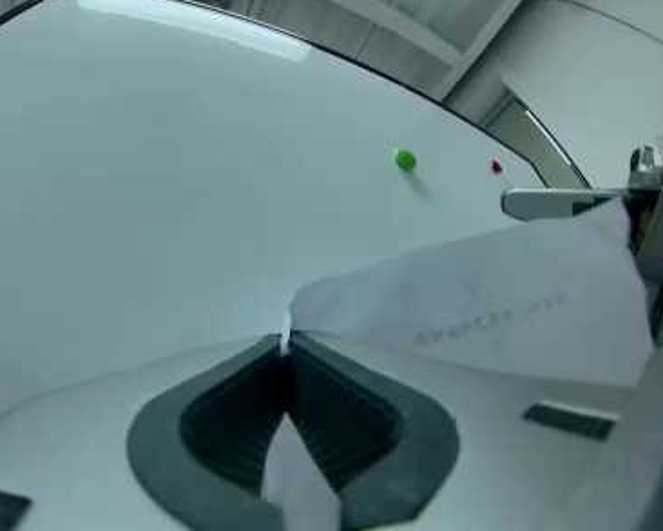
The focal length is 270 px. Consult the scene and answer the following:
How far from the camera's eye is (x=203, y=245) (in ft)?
0.492

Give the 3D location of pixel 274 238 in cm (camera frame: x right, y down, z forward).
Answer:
(-3.7, -1.7, 17.8)

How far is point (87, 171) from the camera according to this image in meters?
0.123

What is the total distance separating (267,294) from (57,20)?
39.5cm

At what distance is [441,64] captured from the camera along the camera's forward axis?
1481mm

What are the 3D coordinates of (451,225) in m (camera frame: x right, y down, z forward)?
(0.134, -0.040, 0.297)

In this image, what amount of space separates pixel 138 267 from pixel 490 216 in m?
0.411

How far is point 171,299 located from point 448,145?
452 millimetres

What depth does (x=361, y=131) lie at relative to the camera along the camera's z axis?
295 millimetres

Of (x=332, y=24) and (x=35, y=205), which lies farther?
(x=332, y=24)

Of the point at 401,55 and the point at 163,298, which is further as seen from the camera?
the point at 401,55

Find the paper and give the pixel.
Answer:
(500,305)

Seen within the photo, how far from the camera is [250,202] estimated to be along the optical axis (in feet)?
0.589

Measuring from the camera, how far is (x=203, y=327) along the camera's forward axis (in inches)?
5.27

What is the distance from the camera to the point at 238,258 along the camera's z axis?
15.9 centimetres

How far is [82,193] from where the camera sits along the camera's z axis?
118 millimetres

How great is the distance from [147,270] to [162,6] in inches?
15.91

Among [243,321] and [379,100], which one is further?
[379,100]
